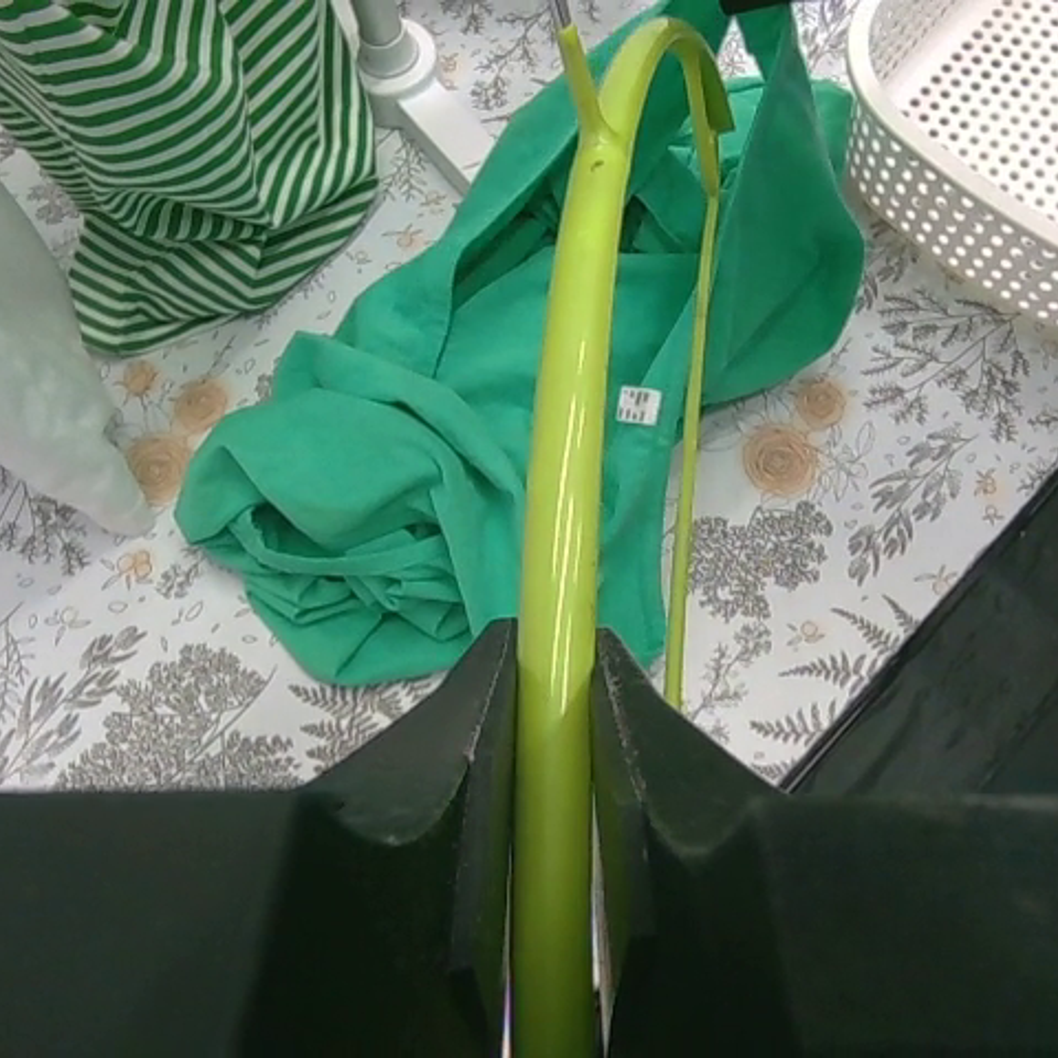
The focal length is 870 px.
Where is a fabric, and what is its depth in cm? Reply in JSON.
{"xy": [203, 126], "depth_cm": 36.4}
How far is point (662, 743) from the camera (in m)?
0.090
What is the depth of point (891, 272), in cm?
49.2
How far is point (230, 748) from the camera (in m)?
0.409
